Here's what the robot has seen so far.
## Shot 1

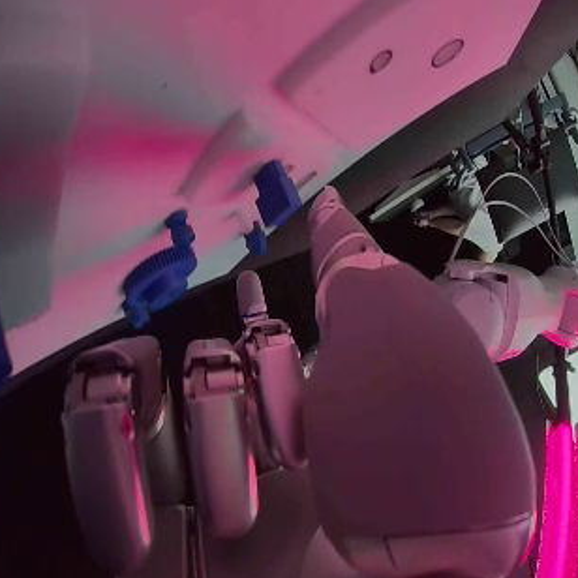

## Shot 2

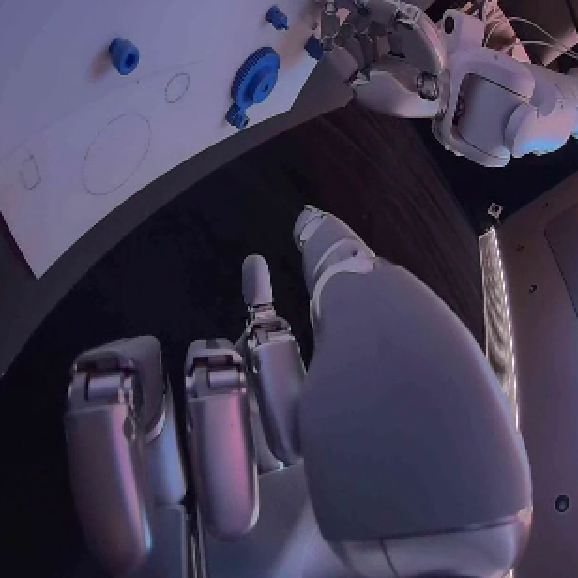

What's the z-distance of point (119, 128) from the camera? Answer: Approximately 15.5 centimetres
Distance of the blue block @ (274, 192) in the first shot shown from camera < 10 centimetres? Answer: No
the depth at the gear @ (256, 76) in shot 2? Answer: Approximately 23.2 centimetres
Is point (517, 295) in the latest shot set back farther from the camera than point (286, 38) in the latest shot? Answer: Yes
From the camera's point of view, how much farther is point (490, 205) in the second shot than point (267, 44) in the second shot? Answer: Approximately 171.5 centimetres
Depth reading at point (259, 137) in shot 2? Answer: Approximately 45.5 centimetres
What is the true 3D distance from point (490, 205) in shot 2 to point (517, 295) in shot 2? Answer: Approximately 85.2 centimetres
